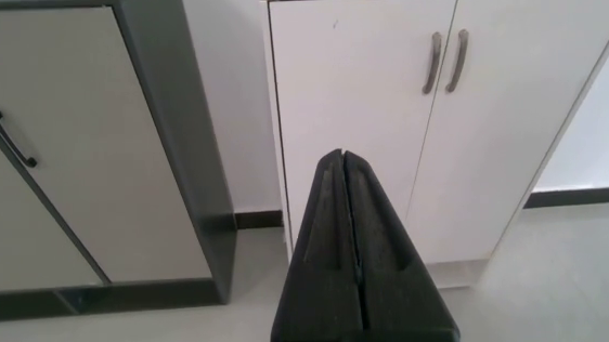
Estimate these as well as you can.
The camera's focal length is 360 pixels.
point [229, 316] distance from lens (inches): 37.1
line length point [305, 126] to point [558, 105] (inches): 17.5
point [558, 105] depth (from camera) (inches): 23.7
